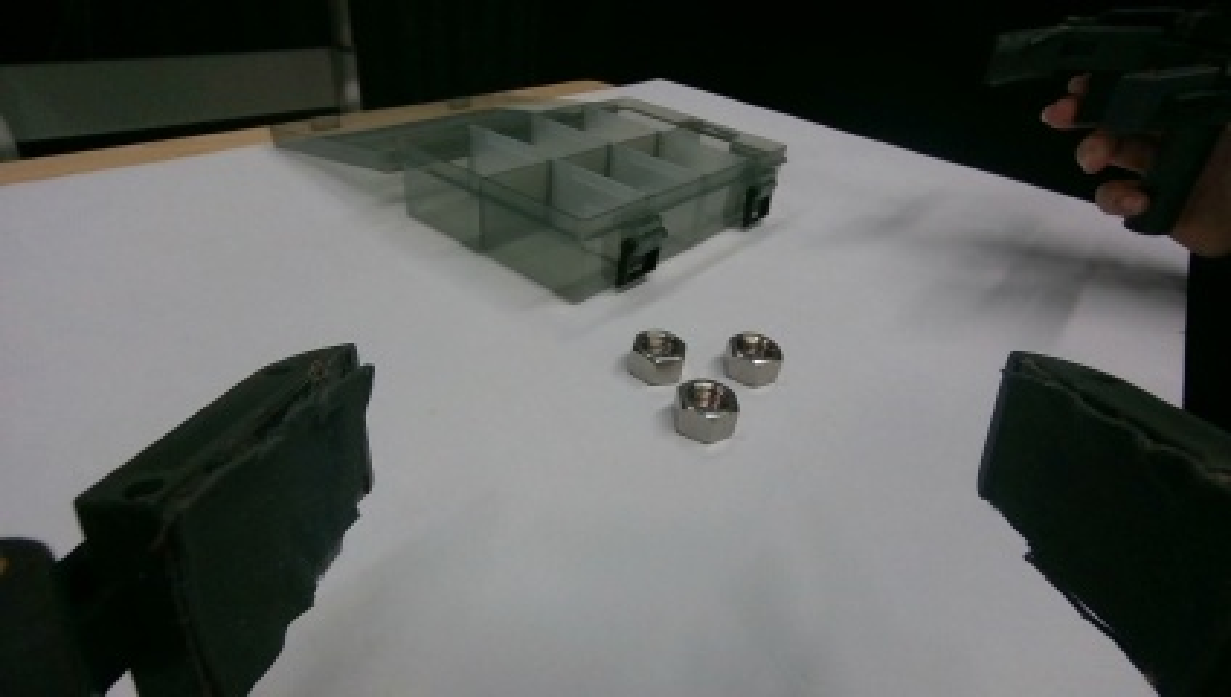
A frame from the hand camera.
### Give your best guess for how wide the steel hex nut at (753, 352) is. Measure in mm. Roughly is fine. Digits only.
21

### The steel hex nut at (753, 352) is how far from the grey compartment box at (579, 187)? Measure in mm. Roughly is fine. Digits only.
127

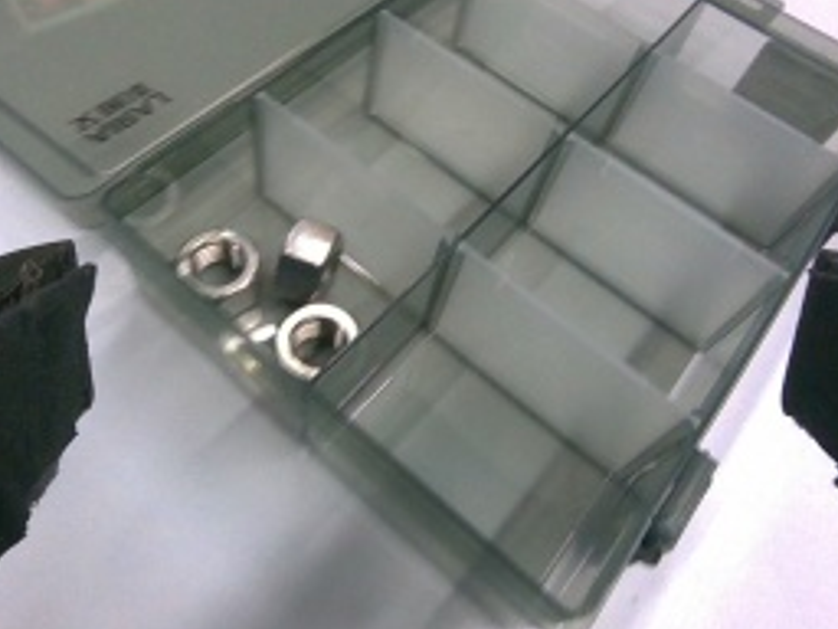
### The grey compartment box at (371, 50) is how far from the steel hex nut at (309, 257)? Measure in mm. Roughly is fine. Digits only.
69

